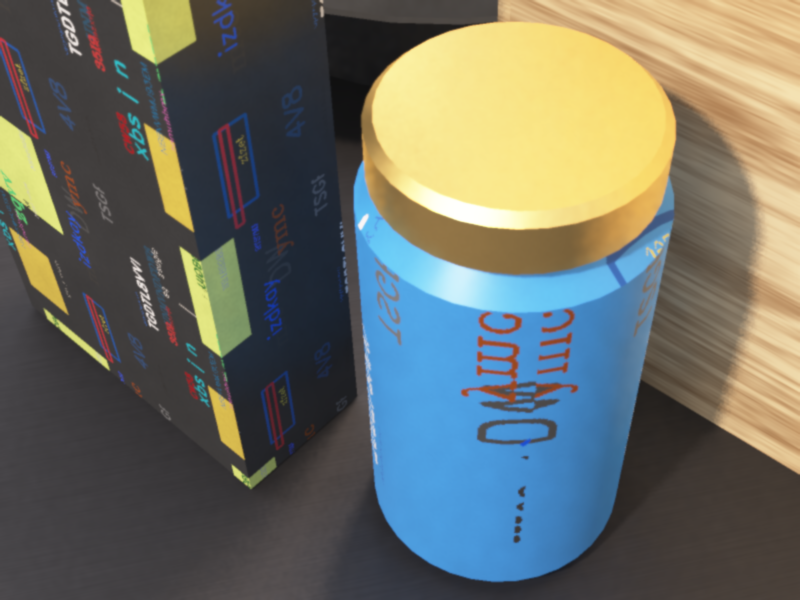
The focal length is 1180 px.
Query: check: width of the jar < 100 mm? True or false?
Result: true
Query: From the camera, how far is the jar? Reply in plain English.
Result: Maybe 203 mm.
